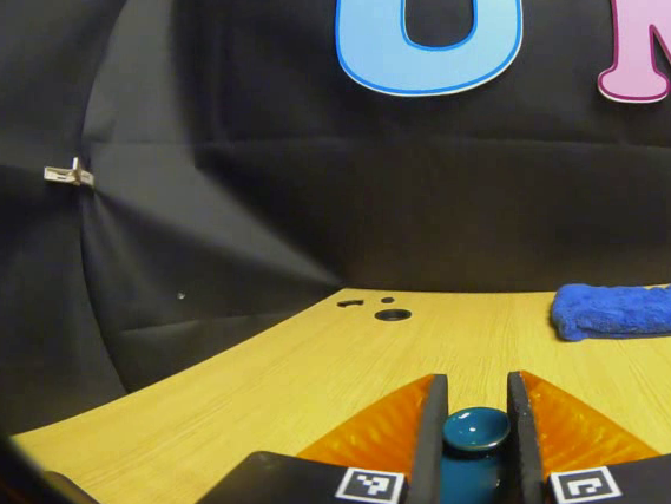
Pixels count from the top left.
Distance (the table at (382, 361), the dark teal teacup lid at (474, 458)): 30.7 centimeters
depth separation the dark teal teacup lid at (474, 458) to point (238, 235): 57.8 centimeters
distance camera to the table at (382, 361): 40.4 centimeters
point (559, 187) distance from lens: 48.7 centimeters
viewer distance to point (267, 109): 60.0 centimeters
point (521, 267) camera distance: 56.6 centimeters
